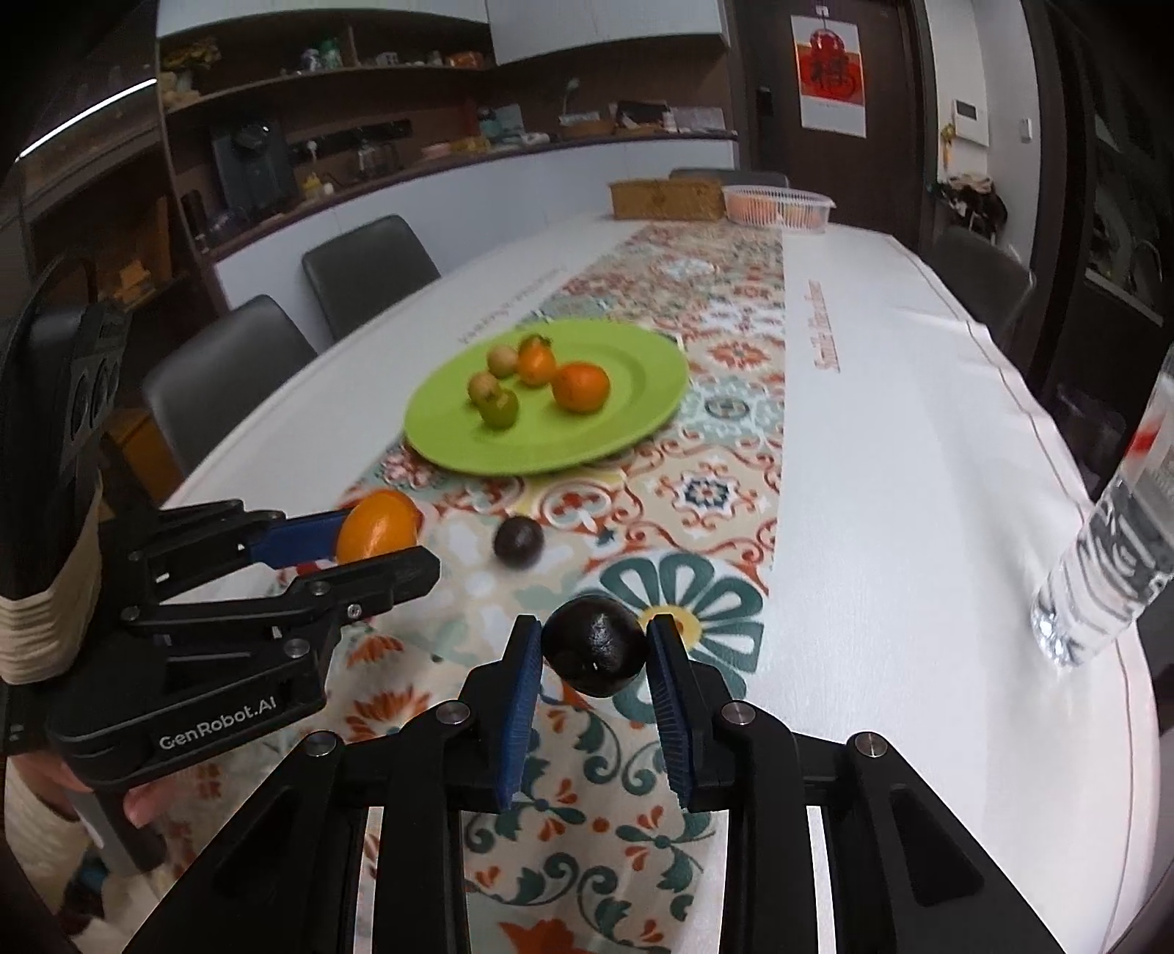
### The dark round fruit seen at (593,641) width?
3 cm

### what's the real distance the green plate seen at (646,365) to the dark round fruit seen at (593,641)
27 cm

